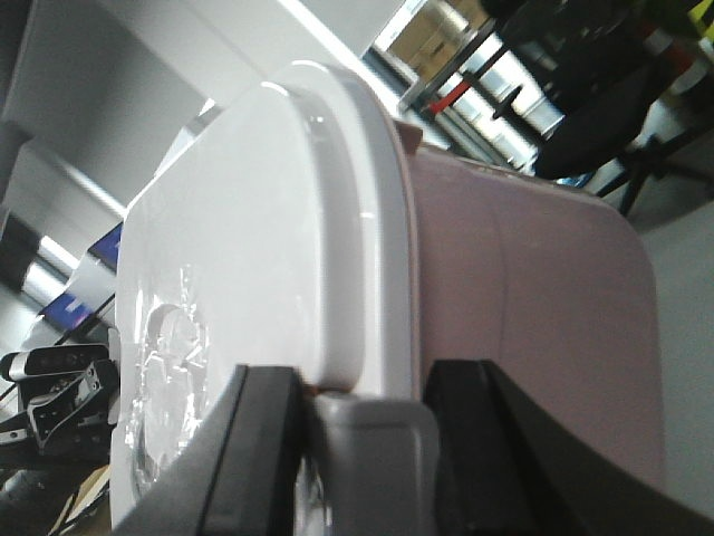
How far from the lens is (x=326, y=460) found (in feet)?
0.33

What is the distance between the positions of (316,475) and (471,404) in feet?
0.11

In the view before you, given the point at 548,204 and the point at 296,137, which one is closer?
the point at 296,137

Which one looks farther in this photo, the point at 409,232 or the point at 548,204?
the point at 548,204

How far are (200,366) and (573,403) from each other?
118 mm

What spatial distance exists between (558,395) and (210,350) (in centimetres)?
10.6

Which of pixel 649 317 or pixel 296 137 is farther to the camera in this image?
pixel 649 317

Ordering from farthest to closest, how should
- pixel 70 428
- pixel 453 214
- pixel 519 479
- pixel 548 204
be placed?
pixel 70 428
pixel 548 204
pixel 453 214
pixel 519 479

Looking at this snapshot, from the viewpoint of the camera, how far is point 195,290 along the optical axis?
0.18 meters

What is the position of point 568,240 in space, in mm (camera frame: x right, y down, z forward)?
(71, -3, 185)

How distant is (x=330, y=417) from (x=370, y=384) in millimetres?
13

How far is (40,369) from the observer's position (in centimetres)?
41.6

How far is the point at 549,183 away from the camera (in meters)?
0.21

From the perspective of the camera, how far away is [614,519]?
6.5cm

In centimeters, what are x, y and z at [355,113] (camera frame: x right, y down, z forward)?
(0.0, -3.4, 13.6)

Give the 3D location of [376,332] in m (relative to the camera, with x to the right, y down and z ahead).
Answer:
(0.004, 0.016, 0.109)

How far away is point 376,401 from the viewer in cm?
10.0

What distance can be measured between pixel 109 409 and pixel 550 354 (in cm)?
29.1

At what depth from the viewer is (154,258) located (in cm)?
22.7

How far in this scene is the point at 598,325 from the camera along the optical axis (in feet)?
0.59

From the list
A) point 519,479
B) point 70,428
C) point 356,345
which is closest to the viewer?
point 519,479

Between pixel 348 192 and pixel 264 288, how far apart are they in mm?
32

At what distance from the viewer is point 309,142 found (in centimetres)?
12.6
